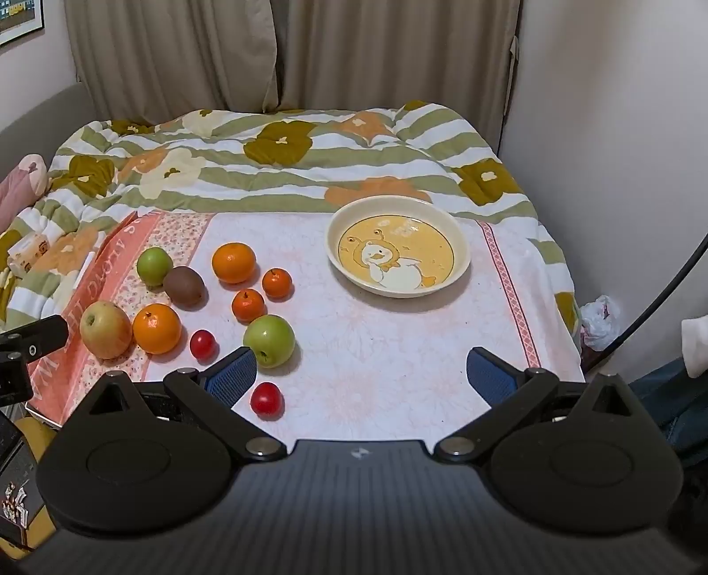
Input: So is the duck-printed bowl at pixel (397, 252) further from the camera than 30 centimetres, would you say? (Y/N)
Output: Y
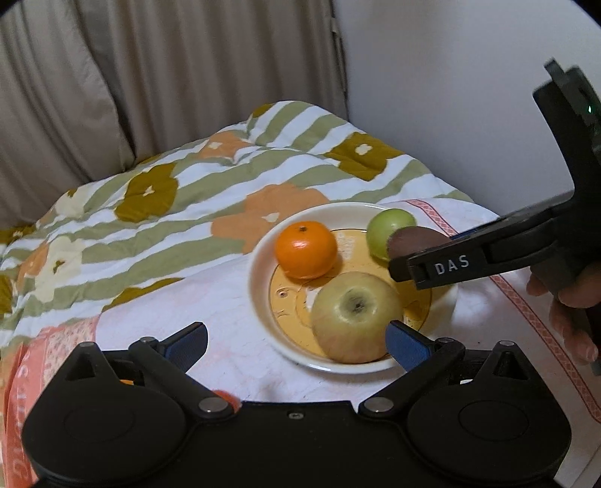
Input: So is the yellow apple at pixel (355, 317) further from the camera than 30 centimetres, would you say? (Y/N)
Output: N
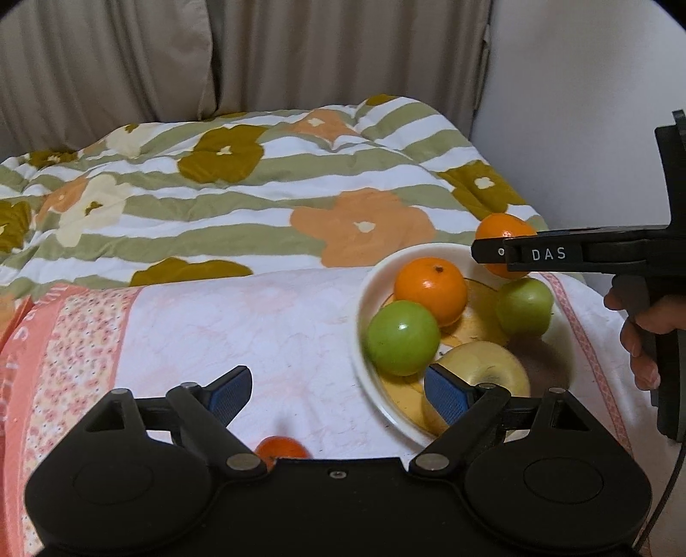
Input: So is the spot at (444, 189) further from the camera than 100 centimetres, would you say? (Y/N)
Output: N
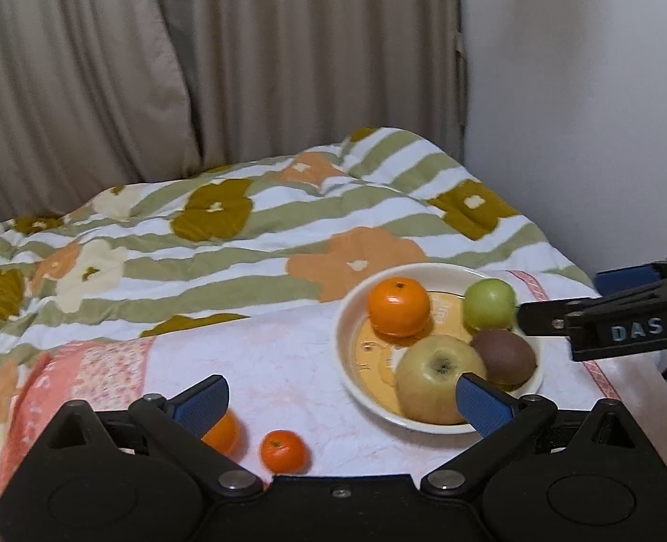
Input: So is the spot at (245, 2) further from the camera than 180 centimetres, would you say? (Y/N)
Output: N
